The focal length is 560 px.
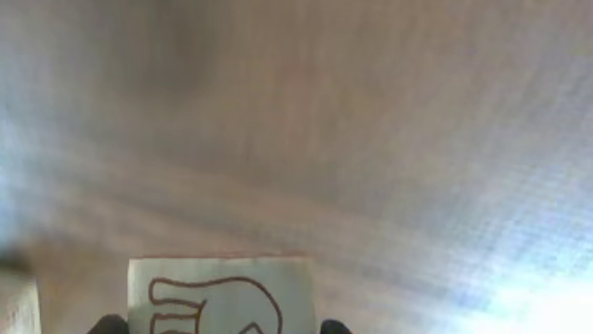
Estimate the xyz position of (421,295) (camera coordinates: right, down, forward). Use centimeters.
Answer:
(3.7, 3.8, 17.6)

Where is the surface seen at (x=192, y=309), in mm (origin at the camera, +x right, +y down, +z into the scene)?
(-16, 21, 83)

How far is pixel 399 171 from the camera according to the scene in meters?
0.17

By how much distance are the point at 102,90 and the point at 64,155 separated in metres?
0.03

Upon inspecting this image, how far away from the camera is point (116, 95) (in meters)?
0.17

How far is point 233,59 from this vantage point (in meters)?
0.16

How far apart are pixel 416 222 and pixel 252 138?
0.05m

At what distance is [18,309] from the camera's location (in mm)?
191

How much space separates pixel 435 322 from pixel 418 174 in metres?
0.05

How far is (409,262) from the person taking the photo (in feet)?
0.57

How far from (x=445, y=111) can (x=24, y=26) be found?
0.420ft

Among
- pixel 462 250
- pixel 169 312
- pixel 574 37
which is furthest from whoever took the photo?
pixel 462 250

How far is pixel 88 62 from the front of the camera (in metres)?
0.17

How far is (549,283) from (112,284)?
13.5cm

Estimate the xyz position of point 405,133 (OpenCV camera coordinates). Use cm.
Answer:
(3.0, -1.0, 16.2)

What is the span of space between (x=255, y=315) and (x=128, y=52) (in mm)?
107

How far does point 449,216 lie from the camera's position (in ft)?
0.55

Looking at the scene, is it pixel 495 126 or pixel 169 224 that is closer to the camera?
pixel 495 126

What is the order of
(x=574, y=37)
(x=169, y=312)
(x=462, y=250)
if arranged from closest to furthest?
(x=169, y=312), (x=574, y=37), (x=462, y=250)

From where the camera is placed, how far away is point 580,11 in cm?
14.8

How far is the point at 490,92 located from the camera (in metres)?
0.16

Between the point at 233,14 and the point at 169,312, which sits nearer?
the point at 169,312

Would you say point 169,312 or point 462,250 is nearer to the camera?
point 169,312
